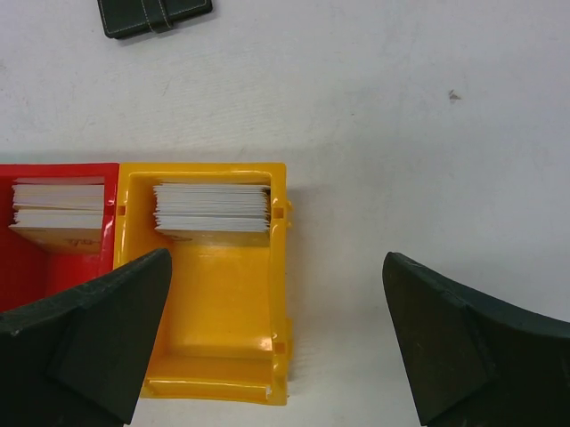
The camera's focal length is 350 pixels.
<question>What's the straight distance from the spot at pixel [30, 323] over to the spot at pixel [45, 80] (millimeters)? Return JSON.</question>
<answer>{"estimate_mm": 371}</answer>
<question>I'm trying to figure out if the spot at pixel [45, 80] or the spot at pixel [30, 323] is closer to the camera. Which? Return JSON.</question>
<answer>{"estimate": "spot at pixel [30, 323]"}</answer>
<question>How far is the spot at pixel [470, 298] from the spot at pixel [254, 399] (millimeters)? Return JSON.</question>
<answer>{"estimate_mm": 218}</answer>
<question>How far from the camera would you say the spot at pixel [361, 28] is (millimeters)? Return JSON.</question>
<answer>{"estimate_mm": 324}</answer>
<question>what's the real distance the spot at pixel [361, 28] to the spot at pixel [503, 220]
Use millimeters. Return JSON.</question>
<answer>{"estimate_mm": 213}</answer>
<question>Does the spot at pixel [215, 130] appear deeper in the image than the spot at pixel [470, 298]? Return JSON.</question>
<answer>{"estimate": true}</answer>
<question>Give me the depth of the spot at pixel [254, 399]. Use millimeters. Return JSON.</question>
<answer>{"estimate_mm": 261}</answer>
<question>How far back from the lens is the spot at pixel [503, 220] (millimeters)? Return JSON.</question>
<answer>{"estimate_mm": 296}</answer>
